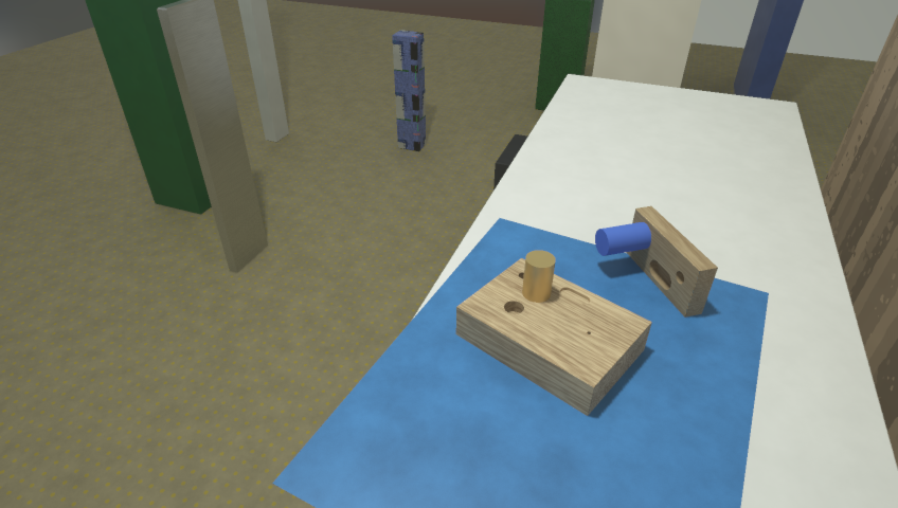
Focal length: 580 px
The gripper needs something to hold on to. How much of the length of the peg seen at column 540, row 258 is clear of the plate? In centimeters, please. 5.6
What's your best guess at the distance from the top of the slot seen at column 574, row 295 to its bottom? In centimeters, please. 0.5
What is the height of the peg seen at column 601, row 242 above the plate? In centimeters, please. 6.8
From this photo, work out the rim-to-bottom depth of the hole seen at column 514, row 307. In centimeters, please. 1.8
